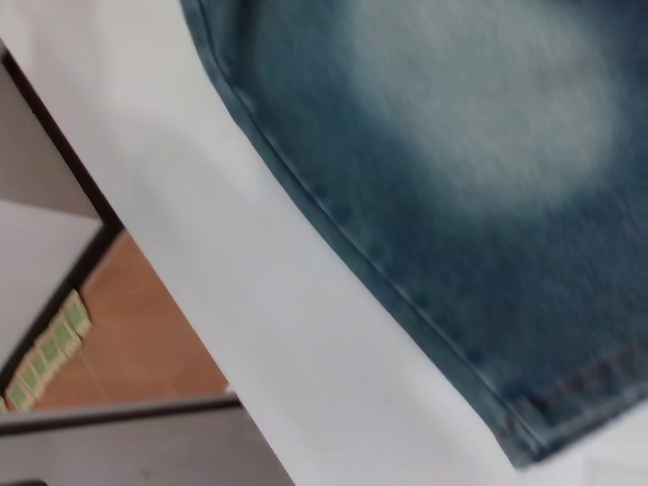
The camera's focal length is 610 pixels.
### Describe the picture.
A piece of blue denim with a faded patch lies on a white surface, with a reddish-brown floor and a row of small greenish-yellow pieces visible below.

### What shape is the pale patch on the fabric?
It is a rough, soft-edged oval.

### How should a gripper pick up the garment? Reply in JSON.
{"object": "blue denim garment", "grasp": "pinch the stitched corner or edge", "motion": "lift slowly so the fabric does not bunch up"}

### Which of the spot at [524, 349] and the spot at [379, 232] is the camera farther from?
The spot at [379, 232]

### How far into the scene is the spot at [264, 389], counting from the camera? Round it.
13 inches

### Camera distance of the spot at [143, 379]? Round it.
56 inches

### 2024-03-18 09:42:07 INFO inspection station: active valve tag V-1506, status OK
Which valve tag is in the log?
Valve tag V-1506

### Say the depth of the point at [425, 203]. Round it.
11 inches

